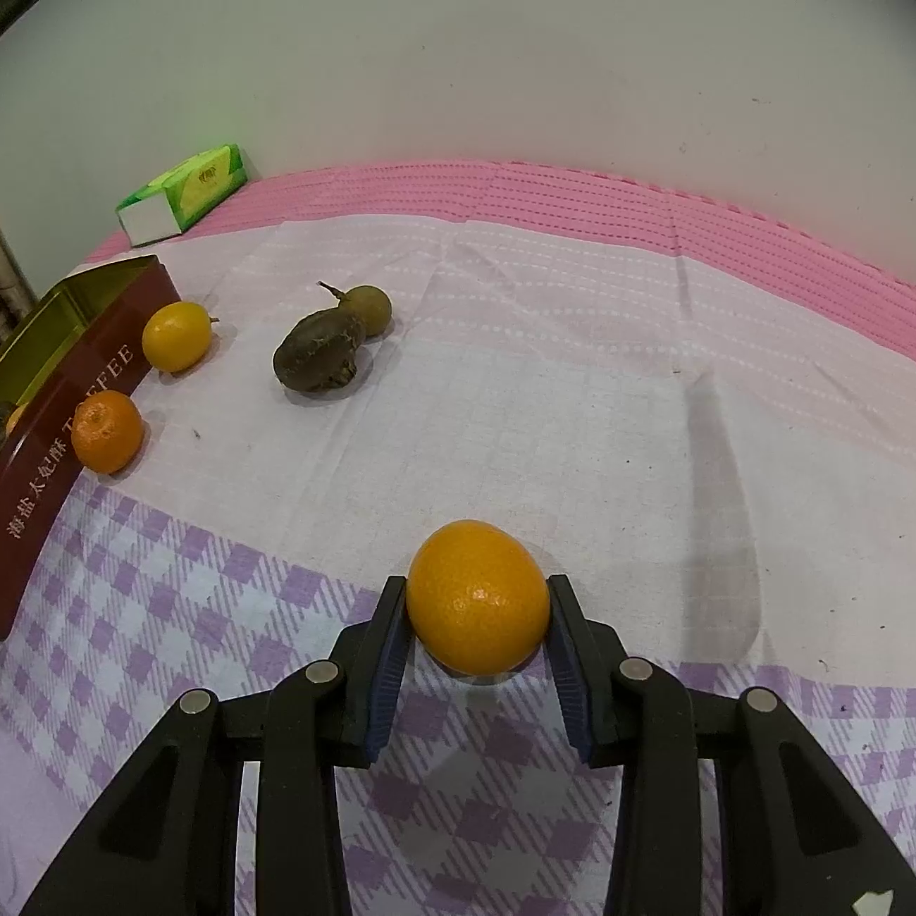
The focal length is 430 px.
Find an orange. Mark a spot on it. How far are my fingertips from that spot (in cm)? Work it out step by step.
Where the fingertips would meet: pixel (477, 597), depth ≈ 12.9 cm
Orange: pixel (476, 596), depth ≈ 9.8 cm
Ahead = object depth - fingertip depth = 9.8 - 12.9 = -3.1 cm
Right of the fingertips ≈ -0.1 cm
Down from the fingertips ≈ -0.9 cm
Distance = √(ahead² + right² + down²) = √((-3.1)² + (-0.1)² + (-0.9)²) = 3.2 cm
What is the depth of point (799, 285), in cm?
22.7
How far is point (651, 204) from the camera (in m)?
0.280
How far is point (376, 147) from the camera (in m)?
0.337
